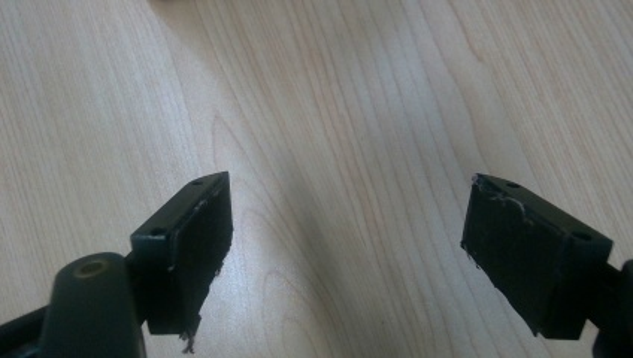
Has the spot at pixel (370, 230) got more than 8 centimetres of space between it and the camera? True or false? -> true
In three-dimensional space, how far apart are the spot at pixel (517, 340) and the spot at pixel (408, 315)? Roughly is fine. -> approximately 5 centimetres
How far into the scene is the spot at pixel (408, 315), counting from the camera? Roughly is fine. -> approximately 15 centimetres
Measure the straight-line distance from the spot at pixel (370, 230) to the spot at pixel (568, 94). Roughly is fine. -> approximately 12 centimetres
Is the spot at pixel (82, 193) nearer than 37 centimetres to the camera or not? True or false? -> true
